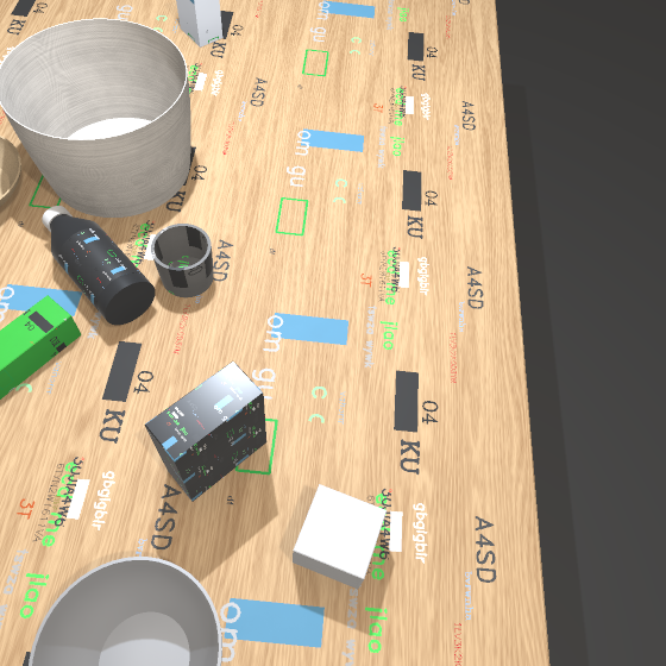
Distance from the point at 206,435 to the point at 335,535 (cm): 14.0
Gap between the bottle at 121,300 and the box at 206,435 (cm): 16.3
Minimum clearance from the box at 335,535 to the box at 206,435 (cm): 7.6
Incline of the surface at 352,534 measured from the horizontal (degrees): 0
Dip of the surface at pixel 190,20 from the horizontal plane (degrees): 90
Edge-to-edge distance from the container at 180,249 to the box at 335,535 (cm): 26.4
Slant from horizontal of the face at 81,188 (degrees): 83
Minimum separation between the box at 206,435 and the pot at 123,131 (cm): 28.0
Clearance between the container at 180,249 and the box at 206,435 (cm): 15.2
